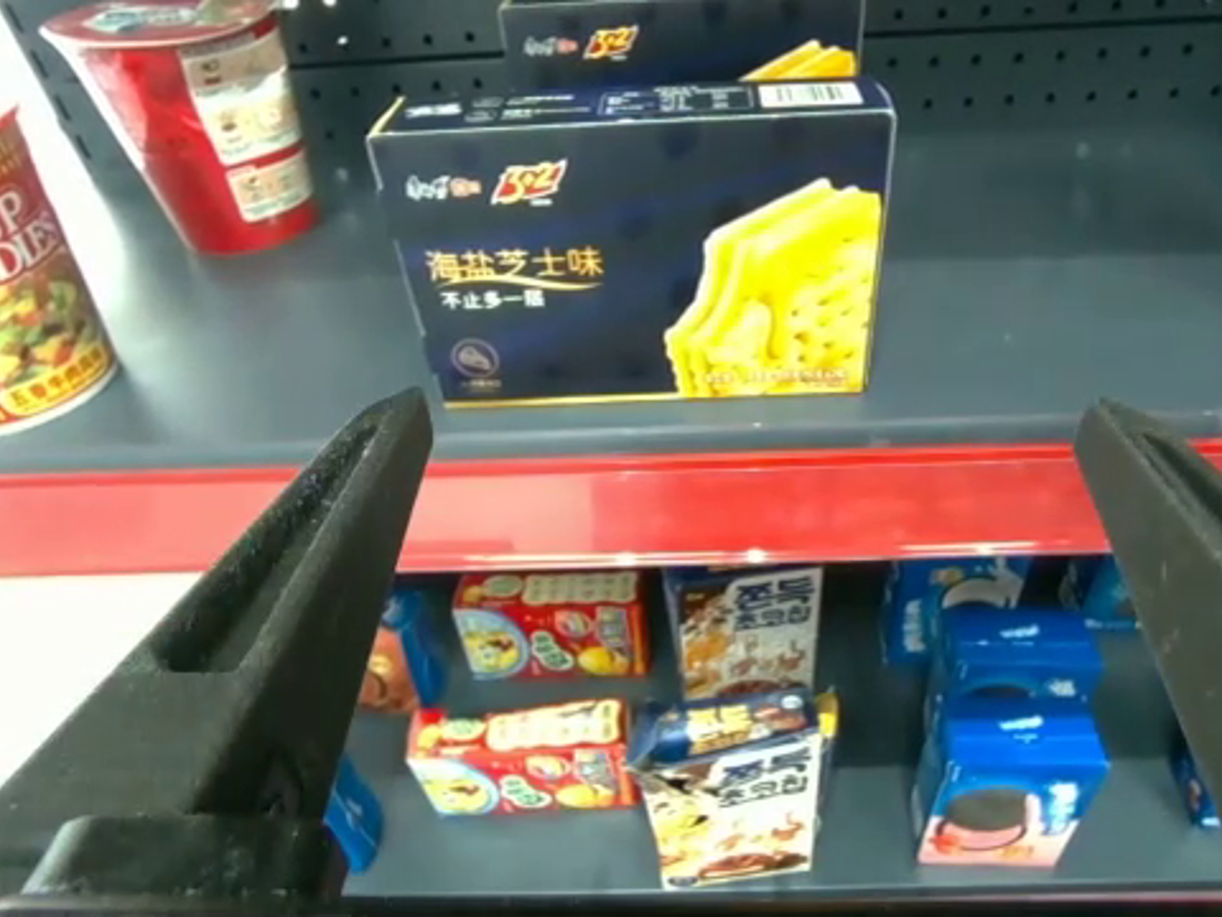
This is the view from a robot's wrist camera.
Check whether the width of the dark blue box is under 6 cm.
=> No.
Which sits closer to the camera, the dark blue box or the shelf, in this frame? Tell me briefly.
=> Closer: the dark blue box
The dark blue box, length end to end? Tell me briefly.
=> Roughly 15.7 cm.
